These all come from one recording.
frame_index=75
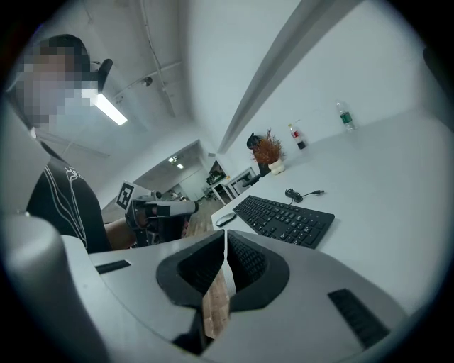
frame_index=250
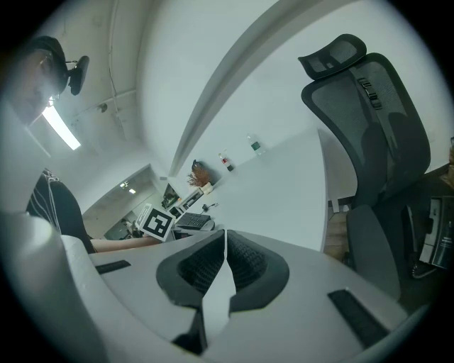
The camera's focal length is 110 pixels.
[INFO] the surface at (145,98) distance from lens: 128.9cm
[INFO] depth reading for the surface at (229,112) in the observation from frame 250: 88.3cm
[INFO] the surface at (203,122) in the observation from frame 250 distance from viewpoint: 113.4cm
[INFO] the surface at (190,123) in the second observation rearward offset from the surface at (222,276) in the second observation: 96.9cm
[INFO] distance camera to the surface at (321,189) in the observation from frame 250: 18.1cm
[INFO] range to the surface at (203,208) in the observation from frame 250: 58.6cm
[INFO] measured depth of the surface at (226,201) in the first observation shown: 359.0cm
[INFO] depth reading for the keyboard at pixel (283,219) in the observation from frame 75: 25.3cm
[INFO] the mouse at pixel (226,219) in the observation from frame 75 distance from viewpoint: 50.9cm
